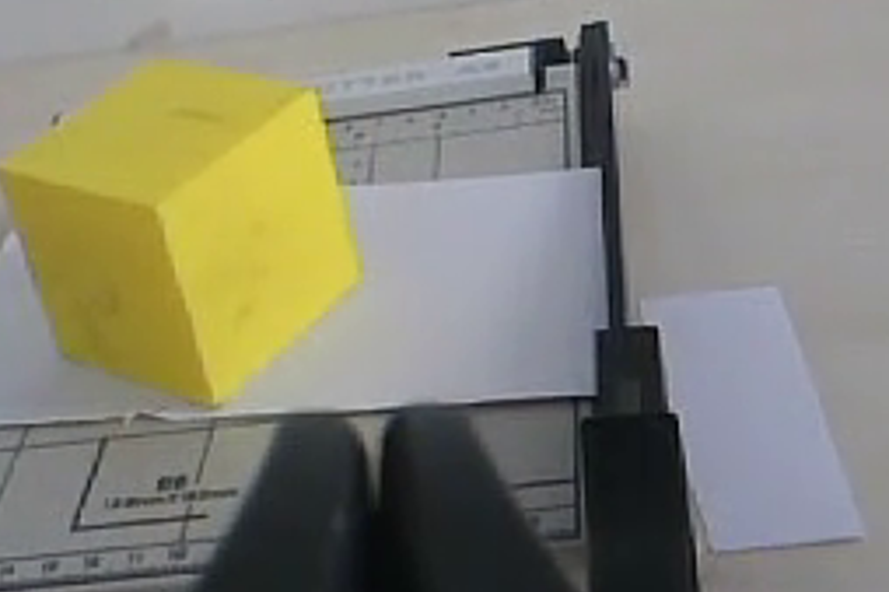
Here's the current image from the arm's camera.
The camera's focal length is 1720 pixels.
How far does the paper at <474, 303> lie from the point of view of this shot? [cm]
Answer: 45.4 cm
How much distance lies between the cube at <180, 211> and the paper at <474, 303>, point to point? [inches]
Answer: 3.5 in
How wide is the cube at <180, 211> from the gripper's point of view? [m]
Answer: 0.085 m
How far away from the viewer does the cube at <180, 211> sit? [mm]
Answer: 413 mm
